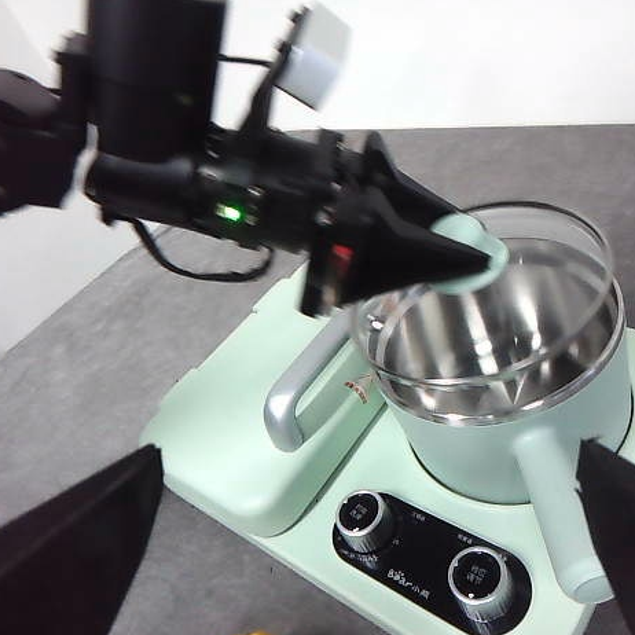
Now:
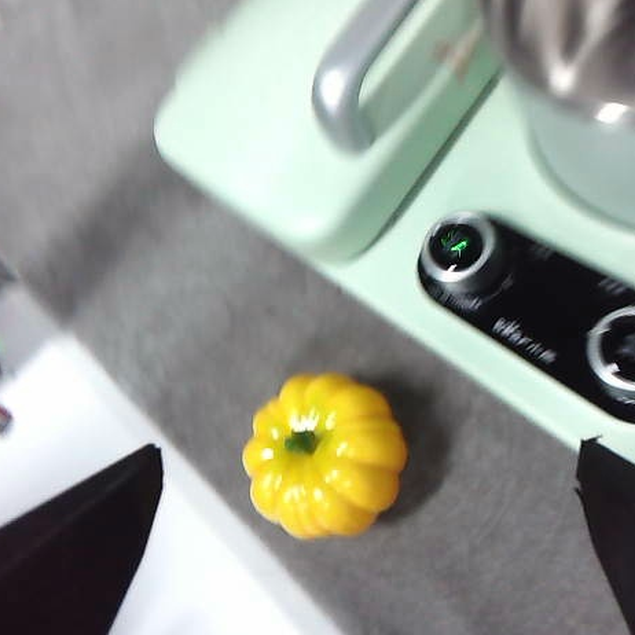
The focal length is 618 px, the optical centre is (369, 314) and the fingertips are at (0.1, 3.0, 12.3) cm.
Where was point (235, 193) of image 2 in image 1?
[200, 480]
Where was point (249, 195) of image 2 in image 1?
[211, 481]
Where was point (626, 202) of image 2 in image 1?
[465, 477]
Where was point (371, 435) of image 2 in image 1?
out of view
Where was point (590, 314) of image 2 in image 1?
[449, 553]
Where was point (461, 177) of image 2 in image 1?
[363, 468]
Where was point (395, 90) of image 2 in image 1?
[320, 407]
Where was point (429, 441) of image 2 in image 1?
out of view
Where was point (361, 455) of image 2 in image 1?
out of view
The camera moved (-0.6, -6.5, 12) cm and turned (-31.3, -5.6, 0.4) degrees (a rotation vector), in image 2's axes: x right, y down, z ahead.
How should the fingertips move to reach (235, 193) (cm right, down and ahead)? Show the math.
In image 1: (200, 480)
Lens distortion: small
With the camera's turn undone = (200, 480) rotated by (31.3, 5.6, -0.4) degrees = (264, 135)
Parallax in y = 135 - 193 = -58 px
Pixels from centre = 135 - 314 = -179 px
Depth = (focal length * move down - pixels from centre * move ahead) / parallax = (618 * (-6.5) - (-179) * 12) / (-58) = (-4017 - (-2148)) / (-58) = -1869 / (-58) = 32.2 cm
Right of the camera = (x - centre x) * depth / focal length = (235 - 369) * 32.2 / 618 = -7.0 cm
Down from the camera = (y - centre y) * depth / focal length = (193 - 314) * 32.2 / 618 = -6.3 cm
Offset = (right, down, depth) - fingertips = (-7.0, -6.3, 32.2) - (0.1, 3.0, 12.3) = (-7.1, -9.3, 19.9) cm
Between the fingers? no
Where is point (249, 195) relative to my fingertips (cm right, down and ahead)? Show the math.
In image 1: (211, 481)
Lens distortion: small
With the camera's turn undone = (211, 481) rotated by (31.3, 5.6, -0.4) degrees = (275, 135)
Parallax in y = 135 - 195 = -60 px
Pixels from centre = 135 - 314 = -179 px
Depth = (focal length * move down - pixels from centre * move ahead) / parallax = (618 * (-6.5) - (-179) * 12) / (-60) = (-4017 - (-2148)) / (-60) = -1869 / (-60) = 31.1 cm
Right of the camera = (x - centre x) * depth / focal length = (249 - 369) * 31.1 / 618 = -6.0 cm
Down from the camera = (y - centre y) * depth / focal length = (195 - 314) * 31.1 / 618 = -6.0 cm
Offset = (right, down, depth) - fingertips = (-6.0, -6.0, 31.1) - (0.1, 3.0, 12.3) = (-6.1, -9.0, 18.8) cm
Between the fingers? no
